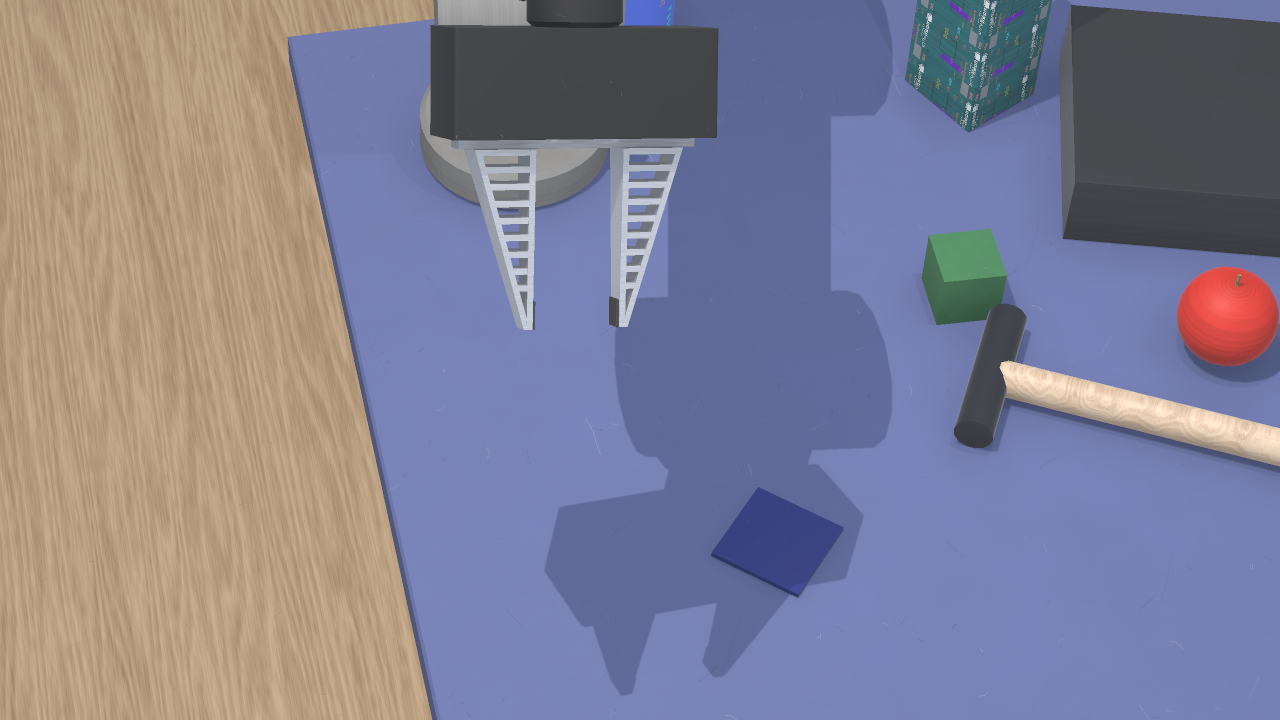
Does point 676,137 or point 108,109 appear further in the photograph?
point 108,109

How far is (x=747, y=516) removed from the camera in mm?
1969

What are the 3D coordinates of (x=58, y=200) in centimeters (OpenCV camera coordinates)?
(-59.7, -16.4, 310.4)

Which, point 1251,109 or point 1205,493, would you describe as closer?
point 1205,493

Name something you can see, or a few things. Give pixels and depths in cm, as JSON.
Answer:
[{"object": "block", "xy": [963, 276], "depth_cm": 206.1}]

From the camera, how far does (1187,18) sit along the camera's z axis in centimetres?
221.8

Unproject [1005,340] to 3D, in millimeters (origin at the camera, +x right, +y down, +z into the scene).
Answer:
(248, -13, 2049)

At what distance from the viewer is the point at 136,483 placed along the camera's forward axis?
2869mm

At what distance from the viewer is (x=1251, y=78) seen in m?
2.179

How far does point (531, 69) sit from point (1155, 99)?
701 mm

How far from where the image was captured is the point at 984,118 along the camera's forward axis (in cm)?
221.7

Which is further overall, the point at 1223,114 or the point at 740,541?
the point at 1223,114

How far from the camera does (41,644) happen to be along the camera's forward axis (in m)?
2.744

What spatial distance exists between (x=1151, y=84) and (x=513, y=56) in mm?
718

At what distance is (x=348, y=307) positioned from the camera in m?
2.078

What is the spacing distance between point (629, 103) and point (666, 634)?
0.423 metres

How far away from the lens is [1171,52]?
86.34 inches

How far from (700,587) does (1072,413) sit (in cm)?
29.1
